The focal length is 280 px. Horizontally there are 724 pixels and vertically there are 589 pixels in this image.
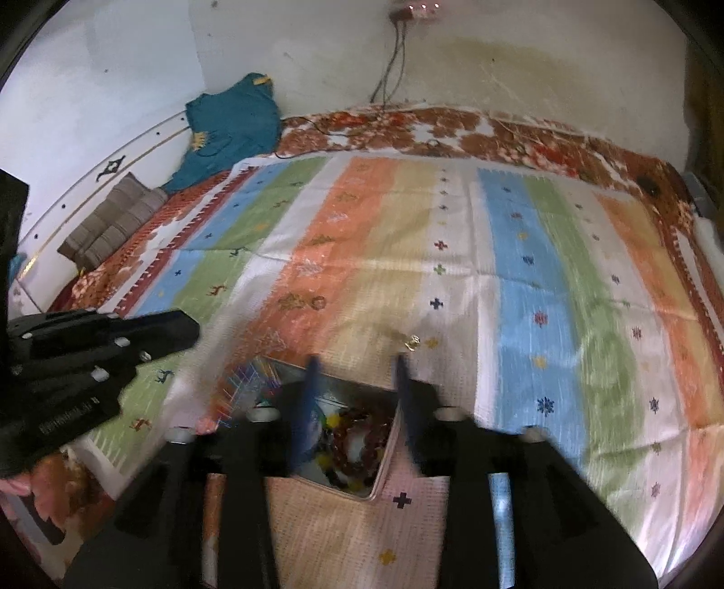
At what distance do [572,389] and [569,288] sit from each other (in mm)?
160

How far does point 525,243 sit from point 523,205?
0.13 m

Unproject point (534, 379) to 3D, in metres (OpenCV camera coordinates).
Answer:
(0.191, 0.091, 0.255)

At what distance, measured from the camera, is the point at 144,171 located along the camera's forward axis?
737 millimetres

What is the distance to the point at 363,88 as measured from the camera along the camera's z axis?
0.80 metres

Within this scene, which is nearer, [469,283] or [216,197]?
[469,283]

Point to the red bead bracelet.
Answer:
(362, 435)

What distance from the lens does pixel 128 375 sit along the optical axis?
0.08 meters

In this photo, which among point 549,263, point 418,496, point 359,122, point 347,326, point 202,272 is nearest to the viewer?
point 418,496

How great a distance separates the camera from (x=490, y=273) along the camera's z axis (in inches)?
14.08

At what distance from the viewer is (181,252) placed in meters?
0.49

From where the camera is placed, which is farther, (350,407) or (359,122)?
(359,122)

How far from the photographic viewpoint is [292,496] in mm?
203

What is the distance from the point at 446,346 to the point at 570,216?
43.2 centimetres

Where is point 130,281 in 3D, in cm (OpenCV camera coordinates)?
(-50.7, -3.4, 45.7)

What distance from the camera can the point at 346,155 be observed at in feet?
2.25

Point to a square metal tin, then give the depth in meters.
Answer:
(385,458), 0.178 meters

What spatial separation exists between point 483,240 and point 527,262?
0.08 m

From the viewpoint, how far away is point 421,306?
0.34 m
